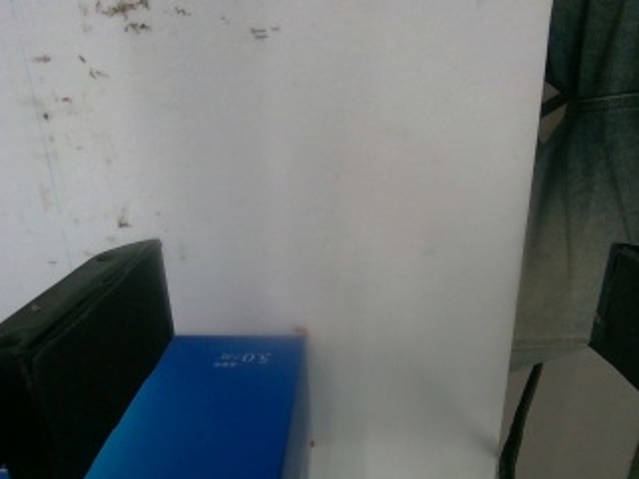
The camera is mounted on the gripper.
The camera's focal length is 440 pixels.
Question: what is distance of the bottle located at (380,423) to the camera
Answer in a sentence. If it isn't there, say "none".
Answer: none

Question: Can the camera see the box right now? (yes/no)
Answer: yes

